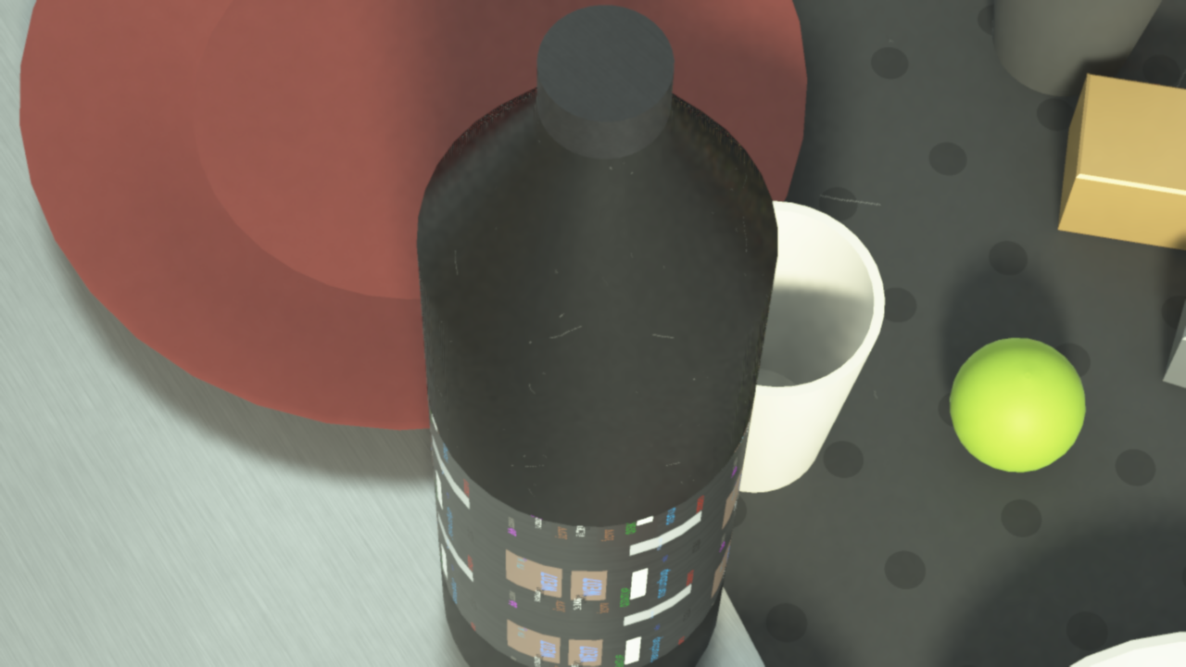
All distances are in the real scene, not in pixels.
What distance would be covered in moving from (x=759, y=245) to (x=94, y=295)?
0.310m

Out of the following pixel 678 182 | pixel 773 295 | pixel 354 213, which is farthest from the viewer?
pixel 354 213

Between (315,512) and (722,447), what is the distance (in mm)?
215

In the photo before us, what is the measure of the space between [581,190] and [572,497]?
114 mm

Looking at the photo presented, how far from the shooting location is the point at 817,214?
847mm

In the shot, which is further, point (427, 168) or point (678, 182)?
point (427, 168)

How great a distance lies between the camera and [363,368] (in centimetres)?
90.8

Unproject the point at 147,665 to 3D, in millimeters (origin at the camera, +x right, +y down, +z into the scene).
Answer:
(-139, 103, 876)

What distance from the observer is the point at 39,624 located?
0.882 metres

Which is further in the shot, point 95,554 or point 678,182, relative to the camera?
point 95,554

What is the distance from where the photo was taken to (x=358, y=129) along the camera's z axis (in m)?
0.960

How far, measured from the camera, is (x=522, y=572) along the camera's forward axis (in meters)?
0.772

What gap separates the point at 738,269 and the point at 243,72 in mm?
350

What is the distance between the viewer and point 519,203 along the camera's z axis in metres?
0.641

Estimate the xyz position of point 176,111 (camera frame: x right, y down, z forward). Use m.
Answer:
(-0.142, -0.076, 0.960)

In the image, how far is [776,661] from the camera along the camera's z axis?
881 mm

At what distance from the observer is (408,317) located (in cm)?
92.5
